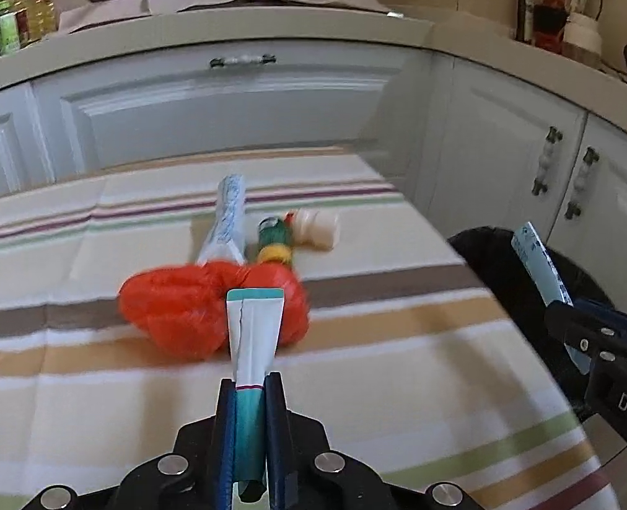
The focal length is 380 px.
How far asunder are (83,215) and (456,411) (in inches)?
13.41

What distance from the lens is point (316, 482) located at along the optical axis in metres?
0.066

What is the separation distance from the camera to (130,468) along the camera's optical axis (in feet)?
0.441

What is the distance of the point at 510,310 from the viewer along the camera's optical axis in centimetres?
49.3

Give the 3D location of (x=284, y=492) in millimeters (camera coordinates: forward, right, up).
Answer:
(62, -4, -45)

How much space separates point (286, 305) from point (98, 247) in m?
0.182

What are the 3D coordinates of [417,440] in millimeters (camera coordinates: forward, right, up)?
(161, 53, -86)

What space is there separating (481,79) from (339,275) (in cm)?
60.3

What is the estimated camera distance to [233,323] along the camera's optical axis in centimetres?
13.5

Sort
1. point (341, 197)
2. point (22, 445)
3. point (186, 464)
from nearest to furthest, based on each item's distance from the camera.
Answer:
1. point (186, 464)
2. point (22, 445)
3. point (341, 197)

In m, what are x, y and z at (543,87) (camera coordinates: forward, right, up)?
(0.482, 0.374, 0.270)

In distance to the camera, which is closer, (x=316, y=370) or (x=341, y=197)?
(x=316, y=370)

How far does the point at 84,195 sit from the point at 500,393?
406mm

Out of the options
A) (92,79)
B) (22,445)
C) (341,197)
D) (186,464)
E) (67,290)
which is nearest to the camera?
(186,464)

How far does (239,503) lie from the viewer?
12.9cm

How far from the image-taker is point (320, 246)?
0.278 m

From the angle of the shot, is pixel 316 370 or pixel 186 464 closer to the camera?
pixel 186 464

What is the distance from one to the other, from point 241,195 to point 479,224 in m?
0.592

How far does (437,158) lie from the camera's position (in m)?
0.821

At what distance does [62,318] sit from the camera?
20.3 cm

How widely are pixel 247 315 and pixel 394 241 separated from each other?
0.602ft

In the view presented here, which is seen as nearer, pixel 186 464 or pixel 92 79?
pixel 186 464

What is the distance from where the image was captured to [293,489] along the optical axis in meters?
0.063
